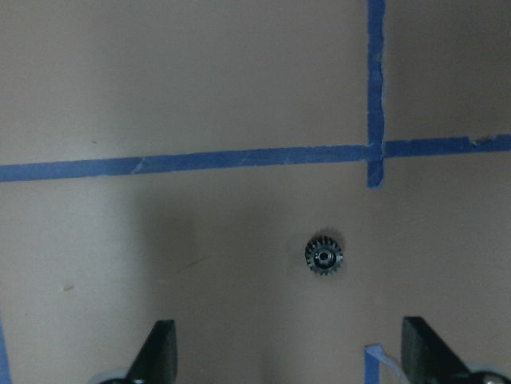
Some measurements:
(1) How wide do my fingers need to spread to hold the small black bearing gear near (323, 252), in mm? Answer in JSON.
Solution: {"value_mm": 22}
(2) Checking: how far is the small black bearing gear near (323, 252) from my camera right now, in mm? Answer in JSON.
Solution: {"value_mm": 223}
